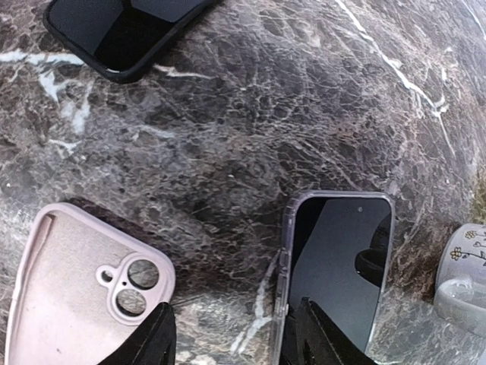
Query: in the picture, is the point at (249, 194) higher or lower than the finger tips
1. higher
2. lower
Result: 1
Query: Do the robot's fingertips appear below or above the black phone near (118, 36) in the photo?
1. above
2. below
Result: 2
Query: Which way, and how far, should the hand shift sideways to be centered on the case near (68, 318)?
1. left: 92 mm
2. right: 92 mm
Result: 1
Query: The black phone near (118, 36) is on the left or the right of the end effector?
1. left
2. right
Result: 1
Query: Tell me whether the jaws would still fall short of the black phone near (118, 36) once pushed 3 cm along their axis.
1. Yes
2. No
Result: 1
